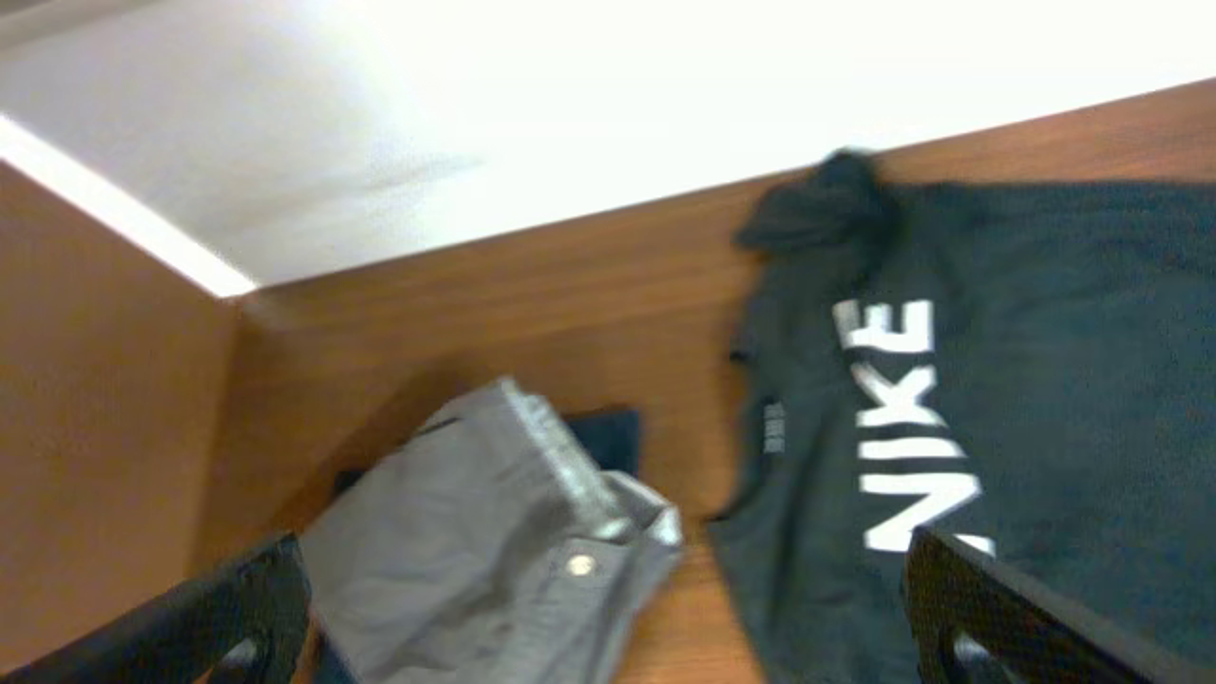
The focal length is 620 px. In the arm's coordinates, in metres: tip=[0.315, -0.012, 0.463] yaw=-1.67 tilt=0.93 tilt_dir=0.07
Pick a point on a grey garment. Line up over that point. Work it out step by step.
Grey garment: pixel (491, 553)
Going straight down, the gripper lands at: (731, 631)
Gap right in the picture ≈ -0.187 m
Gap up in the picture ≈ 0.055 m
Picture right, in the arm's axes = (cos(yaw), sin(yaw)) = (cos(-1.67), sin(-1.67)) = (-0.099, -0.995)
Picture up, in the arm's axes = (-sin(yaw), cos(yaw)) = (0.995, -0.099)
Move = gap right × picture right + gap up × picture up = -0.187 × (-0.099, -0.995) + 0.055 × (0.995, -0.099) = (0.073, 0.181) m
Target = tip + move = (0.315, -0.012) + (0.073, 0.181) = (0.388, 0.169) m
Distance to move = √(0.073² + 0.181²) = 0.195 m
Lined up already (within 0.02 m)? 0.195 ≥ 0.02, so no
